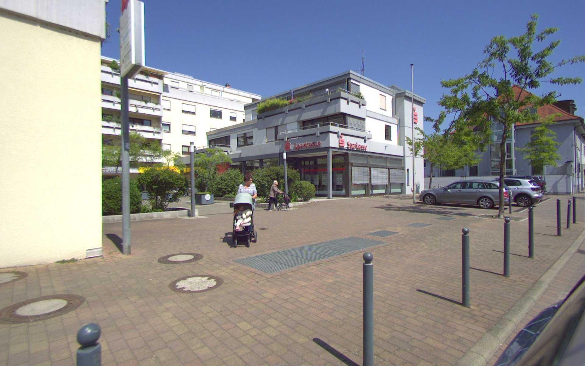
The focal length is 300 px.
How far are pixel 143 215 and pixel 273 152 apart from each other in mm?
14303

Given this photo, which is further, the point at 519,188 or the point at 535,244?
the point at 519,188

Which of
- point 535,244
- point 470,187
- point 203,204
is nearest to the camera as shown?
point 535,244

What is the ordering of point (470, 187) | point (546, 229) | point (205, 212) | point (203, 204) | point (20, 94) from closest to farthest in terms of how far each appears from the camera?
point (20, 94) < point (546, 229) < point (205, 212) < point (470, 187) < point (203, 204)

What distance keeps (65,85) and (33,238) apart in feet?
8.30

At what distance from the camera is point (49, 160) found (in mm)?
5090

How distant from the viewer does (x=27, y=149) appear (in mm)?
4895

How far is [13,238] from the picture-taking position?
15.5 ft

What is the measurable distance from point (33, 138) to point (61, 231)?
5.07 feet

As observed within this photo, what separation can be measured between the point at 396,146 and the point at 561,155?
43.8 feet

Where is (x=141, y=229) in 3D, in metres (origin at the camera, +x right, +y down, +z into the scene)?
(-4.38, 1.43, 8.98)

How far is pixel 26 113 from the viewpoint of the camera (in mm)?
4887

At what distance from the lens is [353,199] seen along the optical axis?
2034cm

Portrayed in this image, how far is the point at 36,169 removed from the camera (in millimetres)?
4974

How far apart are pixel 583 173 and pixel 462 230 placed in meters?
39.3

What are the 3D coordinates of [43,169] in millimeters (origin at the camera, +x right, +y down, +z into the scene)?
(-4072, -162, 5023)

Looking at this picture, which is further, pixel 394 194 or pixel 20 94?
pixel 394 194

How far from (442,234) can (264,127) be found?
73.0 feet

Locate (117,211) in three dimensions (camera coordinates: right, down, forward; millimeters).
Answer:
(-6352, 1137, 11211)

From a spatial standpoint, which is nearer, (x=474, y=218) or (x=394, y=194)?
(x=474, y=218)

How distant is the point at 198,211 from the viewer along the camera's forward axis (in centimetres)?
1530

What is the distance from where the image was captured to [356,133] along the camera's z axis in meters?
22.8

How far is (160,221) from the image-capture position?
1095 centimetres
